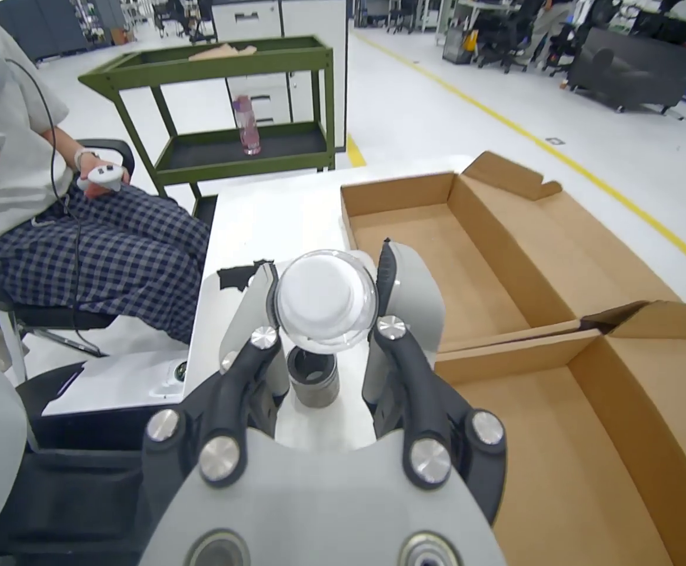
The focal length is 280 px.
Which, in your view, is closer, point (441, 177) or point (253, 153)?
point (441, 177)

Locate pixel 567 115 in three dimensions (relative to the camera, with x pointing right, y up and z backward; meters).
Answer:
(2.142, 1.587, -2.462)

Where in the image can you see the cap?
(323,305)

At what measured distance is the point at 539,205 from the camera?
0.556 meters

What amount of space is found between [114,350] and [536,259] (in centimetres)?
128.6

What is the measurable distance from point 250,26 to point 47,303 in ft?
5.383

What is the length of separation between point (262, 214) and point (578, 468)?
585 mm

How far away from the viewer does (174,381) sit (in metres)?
0.594

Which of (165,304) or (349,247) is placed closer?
(349,247)

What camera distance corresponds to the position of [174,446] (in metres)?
0.065

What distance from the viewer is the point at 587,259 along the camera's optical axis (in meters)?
0.453

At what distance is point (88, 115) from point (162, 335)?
10.701 feet

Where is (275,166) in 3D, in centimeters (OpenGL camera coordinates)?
(-24.7, 41.9, -99.1)

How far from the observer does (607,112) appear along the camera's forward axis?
2582 mm

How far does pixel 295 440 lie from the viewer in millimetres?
304

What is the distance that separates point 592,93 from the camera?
2829 millimetres

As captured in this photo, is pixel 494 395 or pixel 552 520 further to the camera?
pixel 494 395

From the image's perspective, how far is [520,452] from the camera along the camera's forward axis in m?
0.285
